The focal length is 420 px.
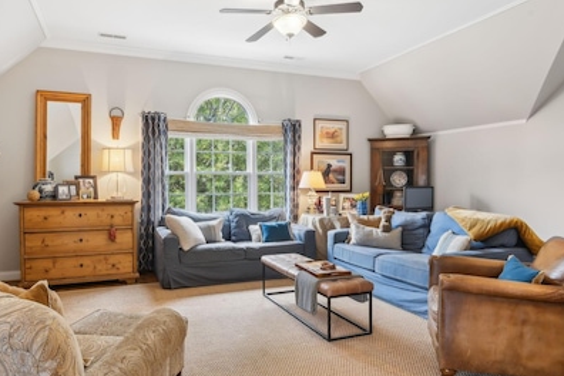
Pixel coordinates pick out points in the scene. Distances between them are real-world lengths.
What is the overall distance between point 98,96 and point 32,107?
2.51 feet

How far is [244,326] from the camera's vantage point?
3455 mm

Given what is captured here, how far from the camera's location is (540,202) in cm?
513

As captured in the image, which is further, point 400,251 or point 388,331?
point 400,251

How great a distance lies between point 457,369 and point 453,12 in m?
3.43

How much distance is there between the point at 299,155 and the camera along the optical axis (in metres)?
6.27

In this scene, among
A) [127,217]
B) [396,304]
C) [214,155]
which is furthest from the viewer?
[214,155]

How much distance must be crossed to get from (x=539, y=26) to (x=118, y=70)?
4.67 meters

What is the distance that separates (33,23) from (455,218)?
4760 millimetres

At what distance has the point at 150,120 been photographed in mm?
5272

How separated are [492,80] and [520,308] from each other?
3.56 m

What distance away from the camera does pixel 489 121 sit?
224 inches

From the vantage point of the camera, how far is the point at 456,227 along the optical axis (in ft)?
14.3

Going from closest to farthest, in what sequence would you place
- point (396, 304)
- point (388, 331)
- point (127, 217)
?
1. point (388, 331)
2. point (396, 304)
3. point (127, 217)

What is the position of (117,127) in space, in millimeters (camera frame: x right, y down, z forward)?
(-2073, -760, 5208)

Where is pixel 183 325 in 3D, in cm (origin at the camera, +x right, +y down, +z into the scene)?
(-51, 70, 212)

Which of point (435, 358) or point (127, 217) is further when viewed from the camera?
point (127, 217)

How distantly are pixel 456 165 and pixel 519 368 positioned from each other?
422cm

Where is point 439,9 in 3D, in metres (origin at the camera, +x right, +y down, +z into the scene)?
(1.55, -1.77, 4.24)

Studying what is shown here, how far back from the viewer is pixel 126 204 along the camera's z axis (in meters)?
4.78

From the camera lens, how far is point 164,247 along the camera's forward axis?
15.3 ft

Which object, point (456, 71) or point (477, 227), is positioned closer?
point (477, 227)

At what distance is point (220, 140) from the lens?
596cm
